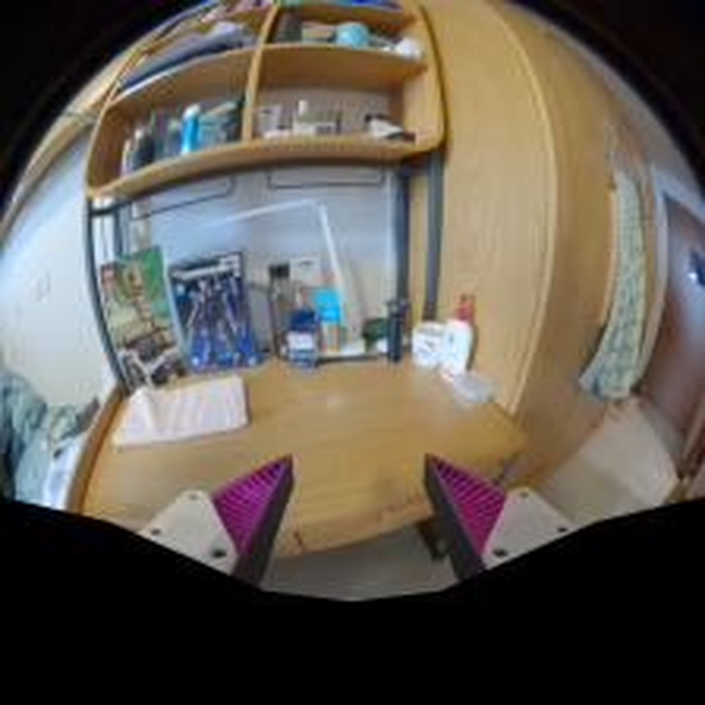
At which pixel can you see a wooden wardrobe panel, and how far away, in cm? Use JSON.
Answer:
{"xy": [536, 221], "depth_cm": 35.0}

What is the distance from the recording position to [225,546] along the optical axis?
0.06 metres

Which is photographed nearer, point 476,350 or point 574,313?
point 574,313

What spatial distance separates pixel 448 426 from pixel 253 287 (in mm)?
636

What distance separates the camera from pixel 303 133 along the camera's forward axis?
414 millimetres

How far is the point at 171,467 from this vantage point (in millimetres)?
392

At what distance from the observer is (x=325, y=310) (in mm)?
685

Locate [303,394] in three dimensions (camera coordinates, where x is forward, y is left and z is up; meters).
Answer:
(0.607, 0.111, -0.097)

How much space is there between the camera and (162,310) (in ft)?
1.90

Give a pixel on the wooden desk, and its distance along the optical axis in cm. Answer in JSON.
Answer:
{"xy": [316, 426], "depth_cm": 51.7}

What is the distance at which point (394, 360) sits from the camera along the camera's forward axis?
72.3 centimetres

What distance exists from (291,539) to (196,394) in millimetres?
403

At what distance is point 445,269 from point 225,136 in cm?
61.0

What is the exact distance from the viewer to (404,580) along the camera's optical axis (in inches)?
31.31

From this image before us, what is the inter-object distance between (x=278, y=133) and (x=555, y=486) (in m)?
1.74

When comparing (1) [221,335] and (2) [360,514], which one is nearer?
(2) [360,514]

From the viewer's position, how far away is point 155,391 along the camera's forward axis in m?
0.57

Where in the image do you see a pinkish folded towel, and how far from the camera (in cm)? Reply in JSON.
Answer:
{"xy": [180, 407], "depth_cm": 52.9}

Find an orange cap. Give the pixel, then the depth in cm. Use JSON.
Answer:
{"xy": [464, 313], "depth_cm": 56.9}

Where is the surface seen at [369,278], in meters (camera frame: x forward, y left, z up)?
(0.877, -0.054, 0.238)
